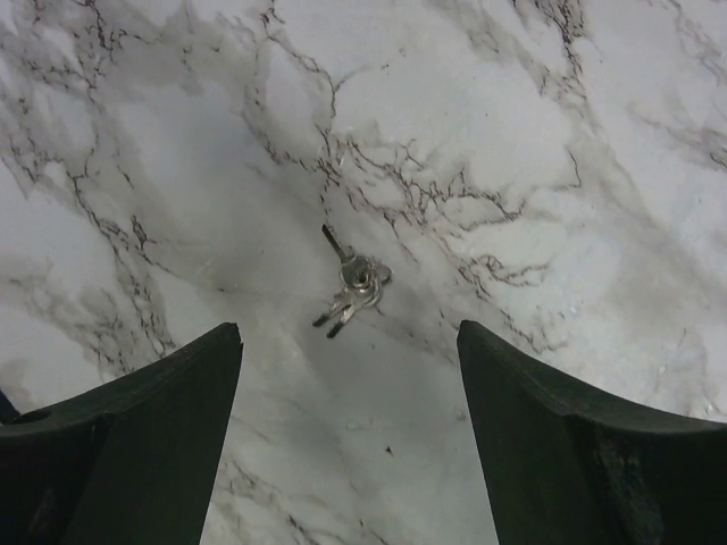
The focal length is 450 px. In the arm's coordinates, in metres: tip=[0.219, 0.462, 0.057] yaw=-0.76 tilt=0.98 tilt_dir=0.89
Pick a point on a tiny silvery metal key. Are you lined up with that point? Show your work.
Tiny silvery metal key: at (365, 277)
Where the gripper would land if lowered straight down: (364, 331)
Offset right in the image ≈ 0.001 m
Offset up in the image ≈ 0.023 m
Image right, in the arm's axes = (cos(yaw), sin(yaw)) = (cos(-0.76), sin(-0.76)) = (0.725, -0.689)
Image up, in the arm's axes = (-sin(yaw), cos(yaw)) = (0.689, 0.725)
Move = offset right × image right + offset up × image up = 0.001 × (0.725, -0.689) + 0.023 × (0.689, 0.725) = (0.017, 0.016) m
Target = tip + move = (0.219, 0.462) + (0.017, 0.016) = (0.236, 0.478) m
Length of the move = √(0.017² + 0.016²) = 0.023 m
Lined up (within 0.02 m)? 0.023 ≥ 0.02, so no
